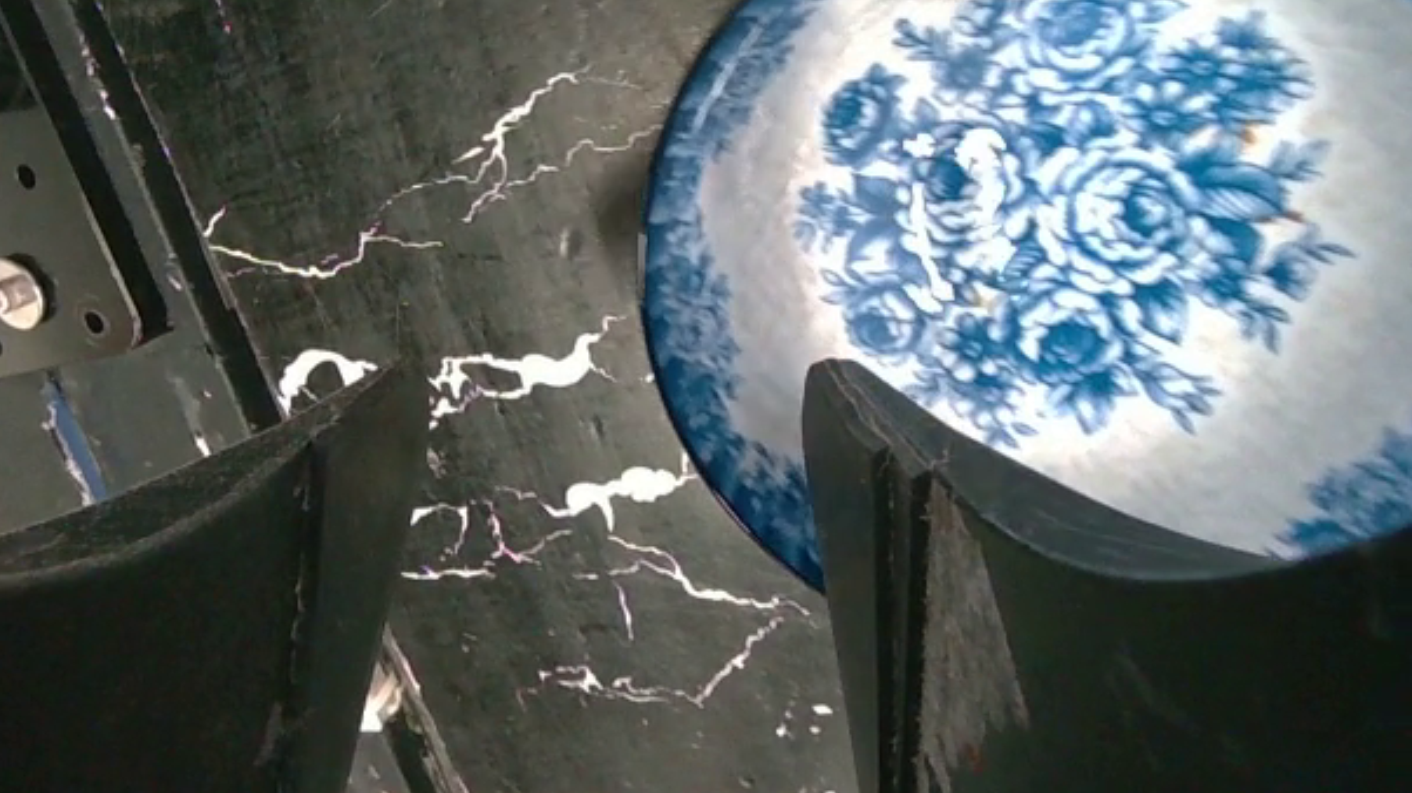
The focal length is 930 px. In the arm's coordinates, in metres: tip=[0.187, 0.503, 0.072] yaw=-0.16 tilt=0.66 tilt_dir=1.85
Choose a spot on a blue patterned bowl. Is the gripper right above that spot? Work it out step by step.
Blue patterned bowl: pixel (1042, 144)
Going straight down, the gripper lands at: (692, 286)
Gap right in the picture ≈ 0.064 m
Gap up in the picture ≈ 0.036 m
Picture right, in the arm's axes = (cos(yaw), sin(yaw)) = (cos(-0.16), sin(-0.16)) = (0.987, -0.159)
Picture up, in the arm's axes = (-sin(yaw), cos(yaw)) = (0.159, 0.987)
Move = gap right × picture right + gap up × picture up = 0.064 × (0.987, -0.159) + 0.036 × (0.159, 0.987) = (0.069, 0.025) m
New position = tip + move = (0.187, 0.503) + (0.069, 0.025) = (0.256, 0.528) m
Distance to move = √(0.069² + 0.025²) = 0.073 m
Lined up (within 0.02 m)? 0.073 ≥ 0.02, so no
